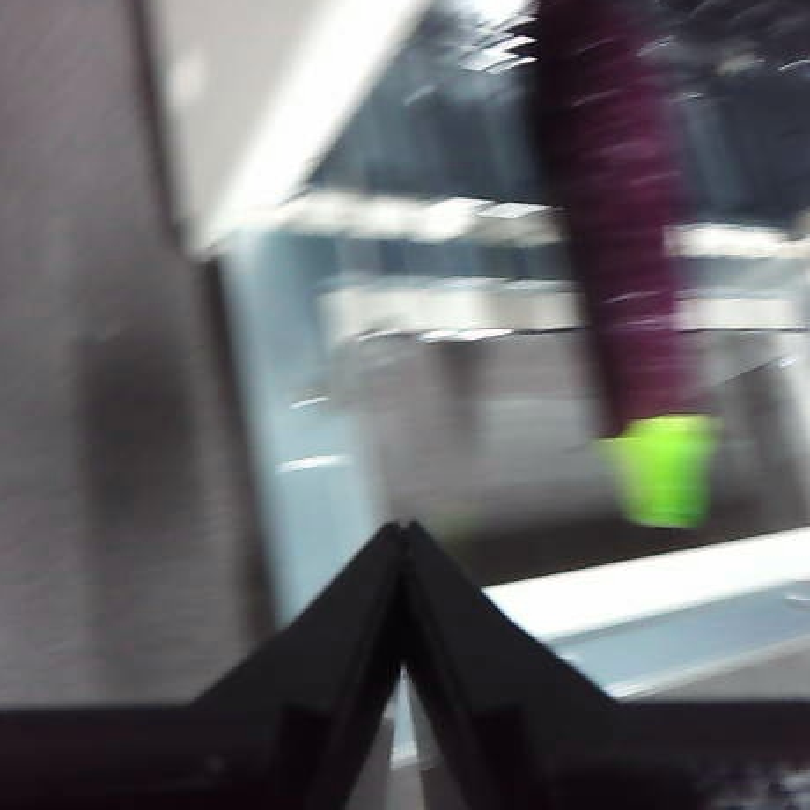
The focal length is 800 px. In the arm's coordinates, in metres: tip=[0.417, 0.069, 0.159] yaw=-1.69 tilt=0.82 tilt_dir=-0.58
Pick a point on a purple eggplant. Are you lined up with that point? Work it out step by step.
Purple eggplant: pixel (608, 148)
Where the gripper would land, going straight down: (199, 634)
Gap right in the picture: about 0.092 m
Gap up in the picture: about 0.140 m
Picture right, in the arm's axes = (cos(yaw), sin(yaw)) = (cos(-1.69), sin(-1.69)) = (-0.119, -0.993)
Picture up, in the arm's axes = (-sin(yaw), cos(yaw)) = (0.993, -0.119)
Move = gap right * picture right + gap up * picture up = 0.092 * (-0.119, -0.993) + 0.140 * (0.993, -0.119) = (0.128, -0.108) m
New position = tip + move = (0.417, 0.069) + (0.128, -0.108) = (0.545, -0.039) m
Distance to move = sqrt(0.128^2 + (-0.108)^2) = 0.167 m
Lined up (within 0.02 m)? 0.167 >= 0.02, so no
